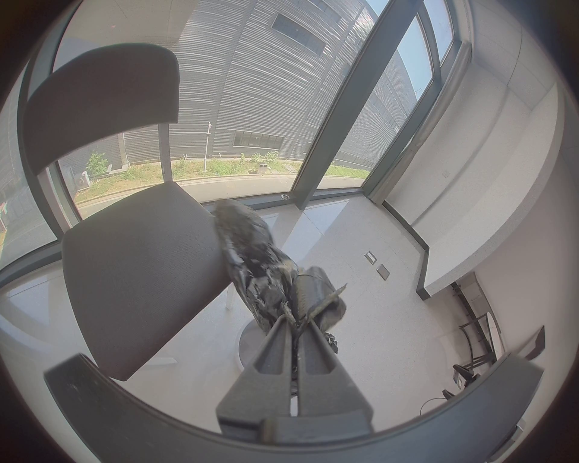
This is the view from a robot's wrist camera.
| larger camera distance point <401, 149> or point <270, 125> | point <401, 149> |
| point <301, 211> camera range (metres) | 1.302 |
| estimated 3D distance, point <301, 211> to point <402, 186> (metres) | 1.857 |
